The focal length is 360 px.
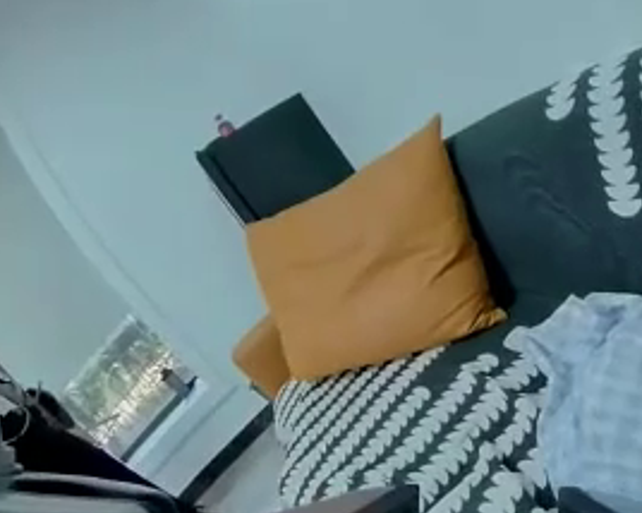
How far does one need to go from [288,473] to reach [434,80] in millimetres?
731

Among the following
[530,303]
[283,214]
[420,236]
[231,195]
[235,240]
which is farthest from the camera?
[235,240]

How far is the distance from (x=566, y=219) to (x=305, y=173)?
96.5 cm

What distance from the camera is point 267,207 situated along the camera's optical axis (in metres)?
1.24

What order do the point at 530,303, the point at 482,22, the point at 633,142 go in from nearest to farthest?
the point at 633,142 → the point at 482,22 → the point at 530,303

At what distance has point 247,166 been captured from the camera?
123.0 cm

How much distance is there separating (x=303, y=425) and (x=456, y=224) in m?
0.50

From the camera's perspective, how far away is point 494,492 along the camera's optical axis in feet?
0.88

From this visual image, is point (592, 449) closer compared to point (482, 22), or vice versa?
point (592, 449)

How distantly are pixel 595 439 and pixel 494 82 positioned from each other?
0.49 m

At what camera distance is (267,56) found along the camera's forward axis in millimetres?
1318

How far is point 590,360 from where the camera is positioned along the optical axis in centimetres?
24.5

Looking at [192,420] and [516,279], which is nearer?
[516,279]

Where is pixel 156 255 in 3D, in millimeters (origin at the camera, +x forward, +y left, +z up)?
(1775, 746, 19)

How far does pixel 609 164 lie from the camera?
29.8cm

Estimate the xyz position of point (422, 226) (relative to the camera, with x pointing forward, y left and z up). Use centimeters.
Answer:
(58.7, -16.0, 5.2)

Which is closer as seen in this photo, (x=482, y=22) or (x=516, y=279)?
(x=482, y=22)

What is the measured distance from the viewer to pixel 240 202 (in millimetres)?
1231

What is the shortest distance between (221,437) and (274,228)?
59.88 inches

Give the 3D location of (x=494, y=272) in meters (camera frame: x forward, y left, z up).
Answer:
(0.594, -0.298, -0.021)

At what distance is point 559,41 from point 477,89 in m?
0.18

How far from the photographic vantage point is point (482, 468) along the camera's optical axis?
1.013 feet

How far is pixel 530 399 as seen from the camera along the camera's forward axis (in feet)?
1.14
